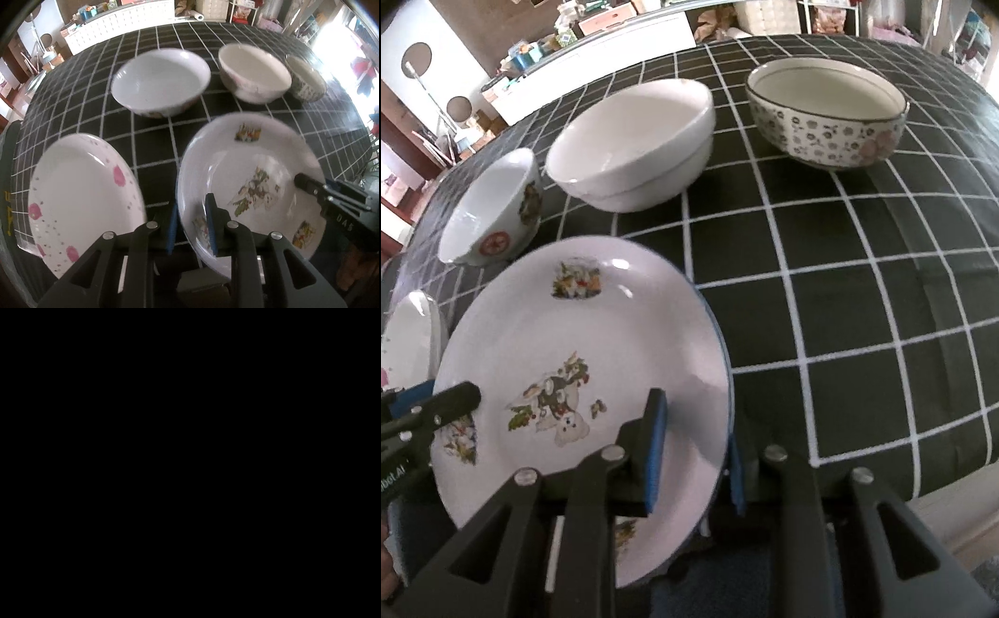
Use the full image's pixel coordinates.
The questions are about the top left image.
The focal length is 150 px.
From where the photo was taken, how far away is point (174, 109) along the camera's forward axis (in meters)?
0.149

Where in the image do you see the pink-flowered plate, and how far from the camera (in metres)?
(80, 194), 0.138 metres

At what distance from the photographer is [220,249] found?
0.211 ft

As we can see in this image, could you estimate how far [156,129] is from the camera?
18.2 cm

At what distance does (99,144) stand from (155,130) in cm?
7.4

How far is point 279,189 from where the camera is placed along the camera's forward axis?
155 millimetres

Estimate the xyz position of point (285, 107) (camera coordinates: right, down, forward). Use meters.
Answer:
(0.166, -0.092, 0.208)

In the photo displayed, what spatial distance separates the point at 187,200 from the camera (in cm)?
12.4

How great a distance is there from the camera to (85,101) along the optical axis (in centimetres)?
19.8

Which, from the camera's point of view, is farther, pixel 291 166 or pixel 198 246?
pixel 291 166

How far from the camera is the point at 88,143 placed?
13.4cm

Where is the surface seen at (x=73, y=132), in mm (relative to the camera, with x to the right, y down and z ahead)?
(-194, -43, 178)

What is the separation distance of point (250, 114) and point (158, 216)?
0.141m

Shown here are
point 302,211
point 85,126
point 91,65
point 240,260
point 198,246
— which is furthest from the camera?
point 91,65

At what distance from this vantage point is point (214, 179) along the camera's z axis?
0.147 meters

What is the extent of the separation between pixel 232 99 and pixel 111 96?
19.8 cm

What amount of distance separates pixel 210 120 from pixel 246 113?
0.053 m

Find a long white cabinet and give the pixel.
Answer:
[123,19]

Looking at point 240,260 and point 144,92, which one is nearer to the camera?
point 240,260
